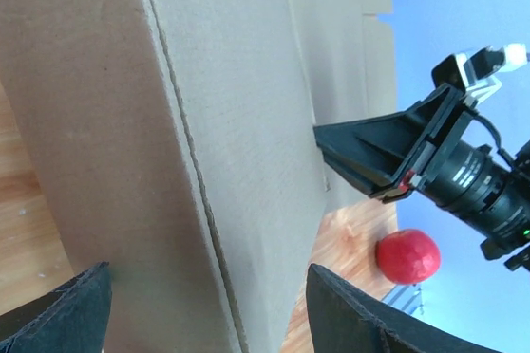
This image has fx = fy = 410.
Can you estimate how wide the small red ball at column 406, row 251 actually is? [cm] around 7.9 cm
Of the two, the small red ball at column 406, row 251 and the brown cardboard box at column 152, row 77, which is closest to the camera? the brown cardboard box
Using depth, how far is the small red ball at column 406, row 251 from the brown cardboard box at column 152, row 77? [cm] around 52.2 cm
